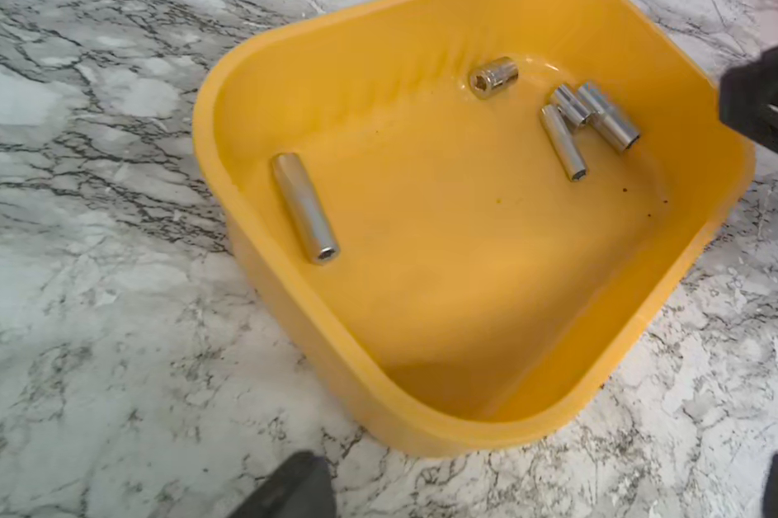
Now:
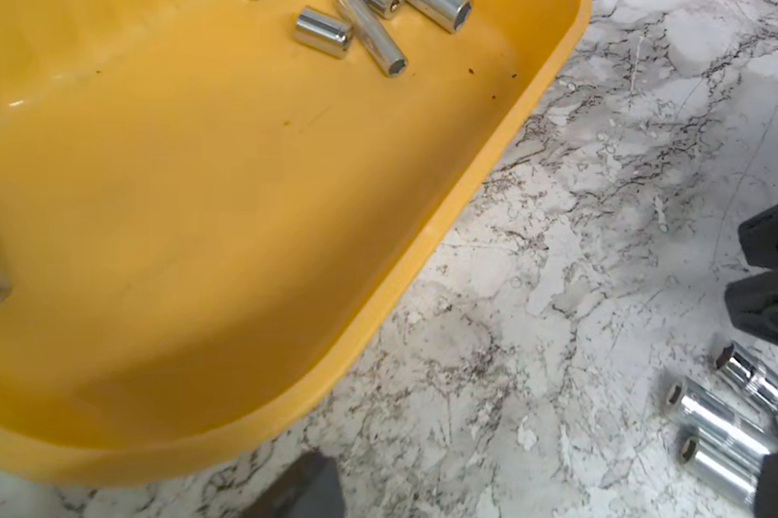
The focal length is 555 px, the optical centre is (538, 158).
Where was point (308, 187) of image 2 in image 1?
[507, 256]
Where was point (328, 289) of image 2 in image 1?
[515, 344]
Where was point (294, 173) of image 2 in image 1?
[498, 242]
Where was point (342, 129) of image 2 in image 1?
[534, 216]
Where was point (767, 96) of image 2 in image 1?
out of view
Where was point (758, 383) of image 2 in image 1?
out of view
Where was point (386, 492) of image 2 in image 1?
out of view
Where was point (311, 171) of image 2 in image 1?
[510, 243]
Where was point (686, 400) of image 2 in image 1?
out of view
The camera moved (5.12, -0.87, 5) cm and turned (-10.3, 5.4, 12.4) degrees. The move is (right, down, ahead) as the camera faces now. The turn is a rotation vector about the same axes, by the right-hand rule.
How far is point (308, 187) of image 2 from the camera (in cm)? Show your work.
Same point in image 1: (507, 256)
Lens distortion: small
Without the rotation = (507, 256) rotated by (10.3, -5.4, -12.4) degrees = (466, 166)
Parallax in x = 466 − 308 = 158 px
Pixels from centre = 466 − 538 = -72 px
Depth = (focal length × move right − pixels from centre × move ahead) ÷ parallax = (555 × 5.12 − (-72) × 5) ÷ 158 = (2841.6 − (-360)) ÷ 158 = 3201.6 ÷ 158 = 20.3 cm
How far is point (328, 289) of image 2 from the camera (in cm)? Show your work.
Same point in image 1: (515, 344)
Lens distortion: small, but non-square pixels can throw off triangulation
Estimated depth ≈ 18.9 cm
